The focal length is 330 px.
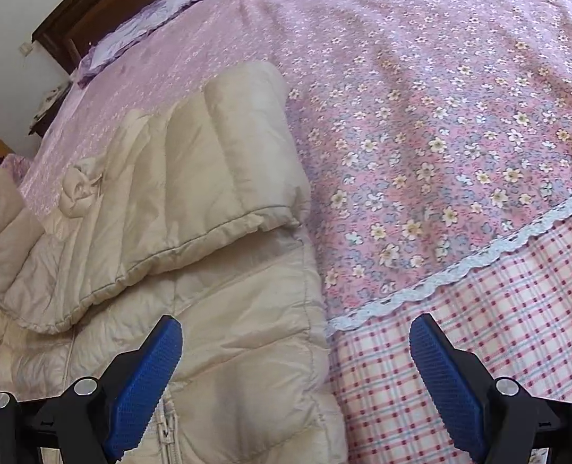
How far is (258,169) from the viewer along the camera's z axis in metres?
0.172

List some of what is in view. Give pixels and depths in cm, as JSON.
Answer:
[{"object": "jacket", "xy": [210, 366], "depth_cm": 14.1}]

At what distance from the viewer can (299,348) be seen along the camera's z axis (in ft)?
0.427

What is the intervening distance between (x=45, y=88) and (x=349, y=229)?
92.48 inches

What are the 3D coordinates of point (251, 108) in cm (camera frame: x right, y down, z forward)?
(-2.3, -8.1, 20.4)

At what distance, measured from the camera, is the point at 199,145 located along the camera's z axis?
0.212 m

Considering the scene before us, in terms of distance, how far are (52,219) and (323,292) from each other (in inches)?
15.60

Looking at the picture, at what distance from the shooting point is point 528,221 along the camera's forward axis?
12.9 cm

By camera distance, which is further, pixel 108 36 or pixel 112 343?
pixel 108 36

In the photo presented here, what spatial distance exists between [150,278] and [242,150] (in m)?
0.098

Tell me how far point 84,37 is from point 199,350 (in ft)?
6.675

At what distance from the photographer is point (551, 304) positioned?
0.348 feet

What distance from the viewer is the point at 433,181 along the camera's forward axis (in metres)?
0.166

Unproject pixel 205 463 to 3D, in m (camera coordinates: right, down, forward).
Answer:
(-0.037, 0.103, 0.117)

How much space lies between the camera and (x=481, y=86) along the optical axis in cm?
18.8

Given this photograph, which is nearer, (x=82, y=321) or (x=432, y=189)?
(x=432, y=189)

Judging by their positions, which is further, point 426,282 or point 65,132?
point 65,132

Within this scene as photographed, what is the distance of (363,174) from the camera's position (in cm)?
19.1
